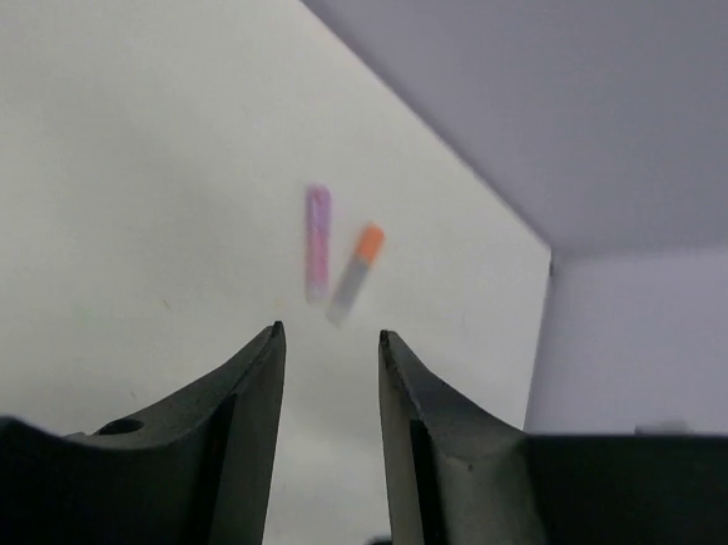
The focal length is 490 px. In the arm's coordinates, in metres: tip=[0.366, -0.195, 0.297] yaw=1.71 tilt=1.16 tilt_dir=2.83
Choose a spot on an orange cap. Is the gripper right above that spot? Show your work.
Orange cap: pixel (371, 239)
Going straight down, the gripper lands at: (67, 328)
Offset right in the image ≈ 0.292 m
Offset up in the image ≈ 0.099 m
Image right, in the arm's axes = (cos(yaw), sin(yaw)) = (cos(1.71), sin(1.71)) = (-0.139, 0.990)
Image up, in the arm's axes = (-sin(yaw), cos(yaw)) = (-0.990, -0.139)
Move = offset right × image right + offset up × image up = 0.292 × (-0.139, 0.990) + 0.099 × (-0.990, -0.139) = (-0.139, 0.275) m
New position = tip + move = (0.366, -0.195) + (-0.139, 0.275) = (0.227, 0.080) m
Length of the move = √((-0.139)² + 0.275²) = 0.308 m
Lined up (within 0.02 m)? 0.308 ≥ 0.02, so no
